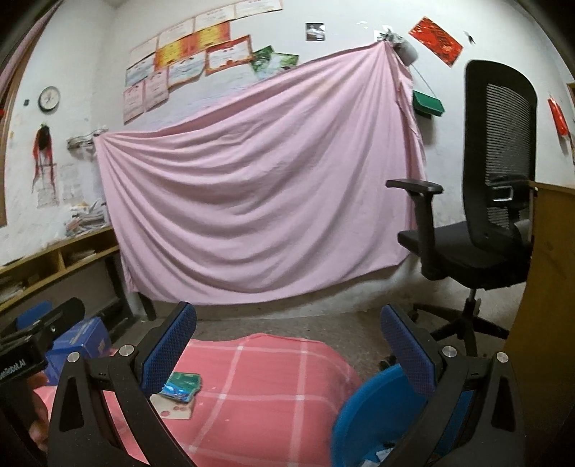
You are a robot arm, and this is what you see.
> What distance separates the spot at pixel [470, 195] from the camera?
(a) 190 millimeters
(b) 352 millimeters
(b)
> Roughly how far is the spot at pixel [110, 322] from the spot at pixel [132, 263] in the actual scene?
(a) 1064 millimeters
(b) 564 millimeters
(b)
> Which has more distance from the camera: the spot at pixel [359, 305] or the spot at pixel [419, 322]?
(a) the spot at pixel [359, 305]
(b) the spot at pixel [419, 322]
(a)
> The spot at pixel [110, 322] — depth?
(a) 1109 millimeters
(b) 1887 millimeters
(a)
